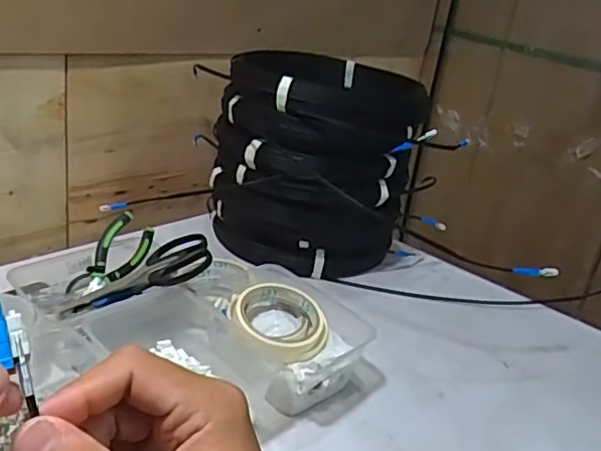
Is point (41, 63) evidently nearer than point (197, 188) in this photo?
Yes

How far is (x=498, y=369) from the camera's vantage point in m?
0.689

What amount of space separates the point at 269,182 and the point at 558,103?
81.9 cm

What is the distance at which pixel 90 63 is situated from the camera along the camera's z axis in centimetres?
86.2

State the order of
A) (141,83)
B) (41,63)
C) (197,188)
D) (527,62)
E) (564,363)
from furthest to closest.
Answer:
(527,62) > (197,188) > (141,83) > (41,63) > (564,363)

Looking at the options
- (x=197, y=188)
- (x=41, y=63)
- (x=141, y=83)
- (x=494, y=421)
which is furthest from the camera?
(x=197, y=188)

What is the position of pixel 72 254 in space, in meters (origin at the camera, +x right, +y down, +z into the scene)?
(-0.257, 0.032, 0.658)

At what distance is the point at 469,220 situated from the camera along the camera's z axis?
152.4 centimetres

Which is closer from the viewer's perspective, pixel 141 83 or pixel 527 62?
pixel 141 83

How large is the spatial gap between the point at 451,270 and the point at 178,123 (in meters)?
0.516

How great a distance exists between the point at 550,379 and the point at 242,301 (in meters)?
0.359

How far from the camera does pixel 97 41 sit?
2.818 ft

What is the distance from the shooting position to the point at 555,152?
131.6 cm

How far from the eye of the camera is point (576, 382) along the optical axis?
2.202ft

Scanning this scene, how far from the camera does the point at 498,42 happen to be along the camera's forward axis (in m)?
1.394

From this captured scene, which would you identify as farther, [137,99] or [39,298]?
[137,99]

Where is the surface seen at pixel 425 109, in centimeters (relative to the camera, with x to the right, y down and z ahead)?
(16.4, -15.3, 78.3)

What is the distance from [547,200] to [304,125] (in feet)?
2.766

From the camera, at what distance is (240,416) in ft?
0.799

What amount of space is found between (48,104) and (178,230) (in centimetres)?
25.9

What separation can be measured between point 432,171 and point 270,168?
910 mm

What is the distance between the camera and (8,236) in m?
0.864

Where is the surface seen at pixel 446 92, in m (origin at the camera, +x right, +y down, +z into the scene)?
(0.367, -0.336, 1.504)
